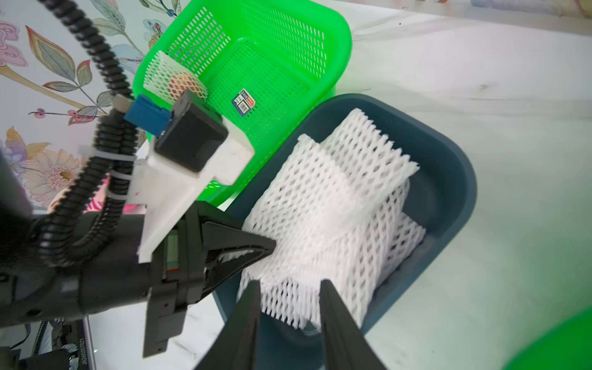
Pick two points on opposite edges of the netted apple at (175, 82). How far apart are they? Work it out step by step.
Real size ~ 7.1 cm
Edges: (163, 100), (186, 68)
Apparent size = sqrt((186 - 163)**2 + (100 - 68)**2) = 39 px
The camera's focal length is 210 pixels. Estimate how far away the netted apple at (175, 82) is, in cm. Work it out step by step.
Distance from the camera = focal length * real size / apparent size = 210 * 7.1 / 39 = 38.2 cm
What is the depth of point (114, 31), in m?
0.401
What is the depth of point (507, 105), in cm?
20.8
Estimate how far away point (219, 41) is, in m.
0.427
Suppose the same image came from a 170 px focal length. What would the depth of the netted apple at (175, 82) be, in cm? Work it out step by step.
Distance from the camera = focal length * real size / apparent size = 170 * 7.1 / 39 = 30.9 cm
